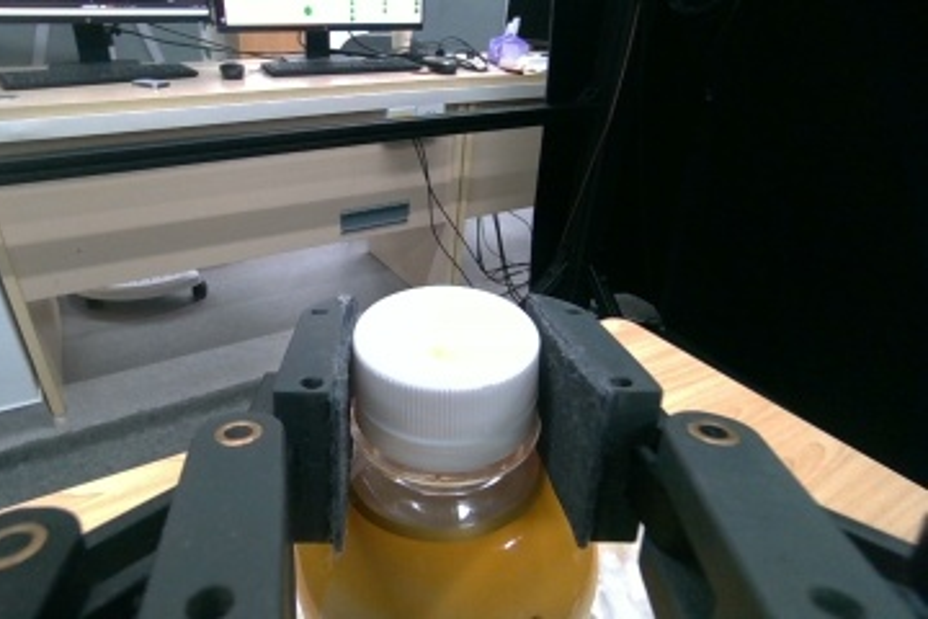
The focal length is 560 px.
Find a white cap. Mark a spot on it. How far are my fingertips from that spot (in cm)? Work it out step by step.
Where the fingertips would meet: pixel (430, 347), depth ≈ 11.4 cm
White cap: pixel (447, 341), depth ≈ 9.1 cm
Forward = object depth - fingertip depth = 9.1 - 11.4 = -2.3 cm
Right of the fingertips ≈ 0.1 cm
Down from the fingertips ≈ -0.2 cm
Total distance = sqrt(forward^2 + right^2 + down^2) = sqrt((-2.3)^2 + 0.1^2 + (-0.2)^2) = 2.3 cm
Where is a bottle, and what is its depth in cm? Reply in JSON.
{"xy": [460, 542], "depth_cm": 8.7}
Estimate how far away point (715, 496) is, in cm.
5.7
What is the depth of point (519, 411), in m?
0.087
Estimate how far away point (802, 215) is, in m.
1.165
